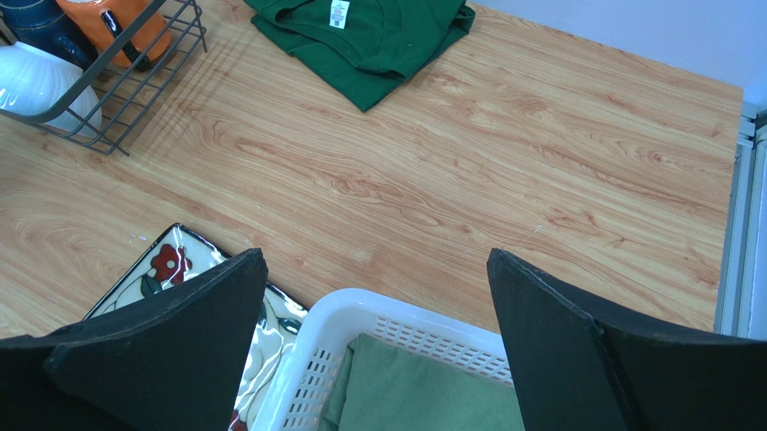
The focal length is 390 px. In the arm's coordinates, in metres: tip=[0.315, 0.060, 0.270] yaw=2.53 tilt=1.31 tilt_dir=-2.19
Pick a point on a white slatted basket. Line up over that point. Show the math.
White slatted basket: at (352, 312)
Going straight down, the gripper lands at: (373, 327)
Gap right in the picture ≈ -0.015 m
Gap up in the picture ≈ 0.009 m
Picture right, in the arm's axes = (cos(yaw), sin(yaw)) = (cos(2.53), sin(2.53)) = (-0.819, 0.574)
Picture up, in the arm's axes = (-sin(yaw), cos(yaw)) = (-0.574, -0.819)
Move = gap right * picture right + gap up * picture up = -0.015 * (-0.819, 0.574) + 0.009 * (-0.574, -0.819) = (0.007, -0.016) m
Goal = tip + move = (0.315, 0.060) + (0.007, -0.016) = (0.322, 0.044) m
Length of the move = sqrt(0.007^2 + (-0.016)^2) = 0.017 m
Lined up already (within 0.02 m)? 0.017 < 0.02, so yes
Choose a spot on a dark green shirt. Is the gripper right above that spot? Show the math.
Dark green shirt: at (368, 55)
Going straight down, the gripper lands at: (373, 327)
Gap right in the picture ≈ -0.006 m
Gap up in the picture ≈ 0.344 m
Picture right, in the arm's axes = (cos(yaw), sin(yaw)) = (cos(2.53), sin(2.53)) = (-0.819, 0.574)
Picture up, in the arm's axes = (-sin(yaw), cos(yaw)) = (-0.574, -0.819)
Move = gap right * picture right + gap up * picture up = -0.006 * (-0.819, 0.574) + 0.344 * (-0.574, -0.819) = (-0.193, -0.285) m
Goal = tip + move = (0.315, 0.060) + (-0.193, -0.285) = (0.122, -0.225) m
Length of the move = sqrt((-0.193)^2 + (-0.285)^2) = 0.344 m
Lined up (within 0.02 m)? 0.344 >= 0.02, so no
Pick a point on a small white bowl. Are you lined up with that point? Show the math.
Small white bowl: at (38, 75)
Going straight down, the gripper lands at: (373, 327)
Gap right in the picture ≈ -0.322 m
Gap up in the picture ≈ 0.229 m
Picture right, in the arm's axes = (cos(yaw), sin(yaw)) = (cos(2.53), sin(2.53)) = (-0.819, 0.574)
Picture up, in the arm's axes = (-sin(yaw), cos(yaw)) = (-0.574, -0.819)
Move = gap right * picture right + gap up * picture up = -0.322 * (-0.819, 0.574) + 0.229 * (-0.574, -0.819) = (0.132, -0.372) m
Goal = tip + move = (0.315, 0.060) + (0.132, -0.372) = (0.447, -0.312) m
Length of the move = sqrt(0.132^2 + (-0.372)^2) = 0.395 m
Lined up (within 0.02 m)? 0.395 >= 0.02, so no
